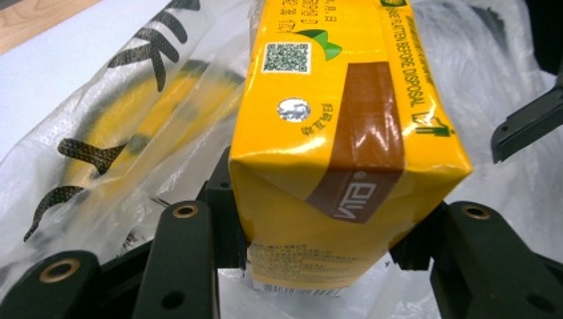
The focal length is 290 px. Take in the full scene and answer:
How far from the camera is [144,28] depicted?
117 millimetres

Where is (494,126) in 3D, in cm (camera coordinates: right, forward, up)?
(14.5, 19.3, 2.2)

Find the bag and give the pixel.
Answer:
[120,113]

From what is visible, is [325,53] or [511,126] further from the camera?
[511,126]

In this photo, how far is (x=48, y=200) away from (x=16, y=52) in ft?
0.558

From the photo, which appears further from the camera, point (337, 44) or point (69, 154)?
point (69, 154)

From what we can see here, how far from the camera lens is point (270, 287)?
0.136 m

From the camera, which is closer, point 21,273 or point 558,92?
point 21,273

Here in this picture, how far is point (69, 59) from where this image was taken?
0.673 feet

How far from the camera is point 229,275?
144 mm

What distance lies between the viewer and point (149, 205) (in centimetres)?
12.5

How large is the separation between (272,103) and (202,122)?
93mm

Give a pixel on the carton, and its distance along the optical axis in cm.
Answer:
(345,145), 5.5 cm

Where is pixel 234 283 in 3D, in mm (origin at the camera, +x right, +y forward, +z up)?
(-23, 142, -62)

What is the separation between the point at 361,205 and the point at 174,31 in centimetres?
10.9

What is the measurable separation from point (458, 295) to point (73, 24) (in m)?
0.292

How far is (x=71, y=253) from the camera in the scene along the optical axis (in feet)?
0.201

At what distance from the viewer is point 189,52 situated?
0.134 meters

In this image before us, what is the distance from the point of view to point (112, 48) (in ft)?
0.711
